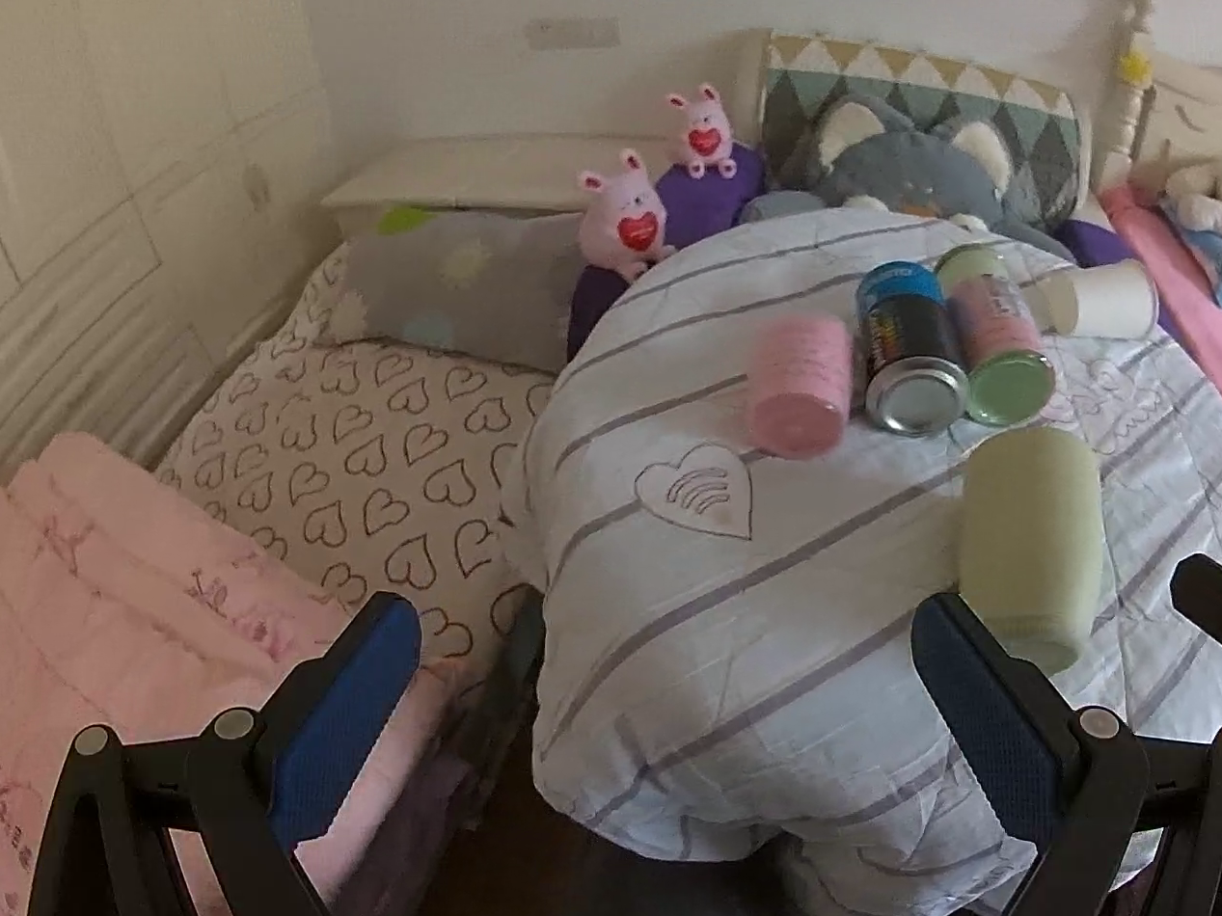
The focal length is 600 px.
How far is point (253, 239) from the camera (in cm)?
144.8
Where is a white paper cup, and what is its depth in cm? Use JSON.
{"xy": [1111, 303], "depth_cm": 37.4}
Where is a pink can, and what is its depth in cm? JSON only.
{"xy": [801, 363], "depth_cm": 31.6}
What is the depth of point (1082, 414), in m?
0.351
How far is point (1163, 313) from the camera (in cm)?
67.9
